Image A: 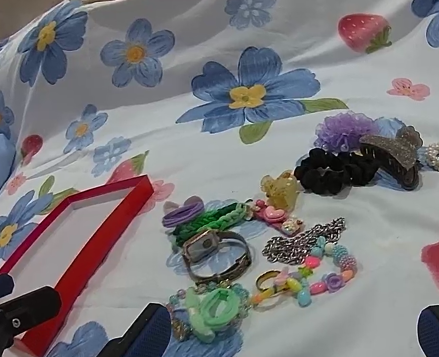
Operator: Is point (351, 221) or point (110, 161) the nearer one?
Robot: Point (351, 221)
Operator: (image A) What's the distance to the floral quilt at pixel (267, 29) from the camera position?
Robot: About 59.7 centimetres
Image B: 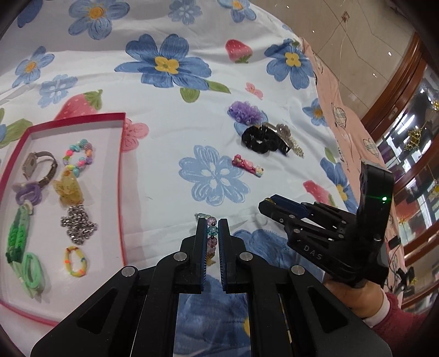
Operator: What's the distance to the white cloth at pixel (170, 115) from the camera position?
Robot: About 29.0 centimetres
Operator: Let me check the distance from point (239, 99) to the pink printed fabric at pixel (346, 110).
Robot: About 102.1 centimetres
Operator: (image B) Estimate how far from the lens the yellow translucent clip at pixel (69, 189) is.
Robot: About 13.7 centimetres
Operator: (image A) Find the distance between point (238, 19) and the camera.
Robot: About 60.6 centimetres
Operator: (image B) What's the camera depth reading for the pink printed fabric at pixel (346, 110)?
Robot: About 85.3 centimetres
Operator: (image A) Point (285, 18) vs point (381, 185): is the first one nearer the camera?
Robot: No
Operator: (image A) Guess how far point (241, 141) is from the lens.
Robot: About 45.4 centimetres
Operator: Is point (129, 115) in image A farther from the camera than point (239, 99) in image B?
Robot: Yes
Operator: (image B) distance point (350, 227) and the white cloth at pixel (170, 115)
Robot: About 32.8 centimetres
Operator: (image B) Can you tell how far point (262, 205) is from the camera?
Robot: About 20.2 centimetres
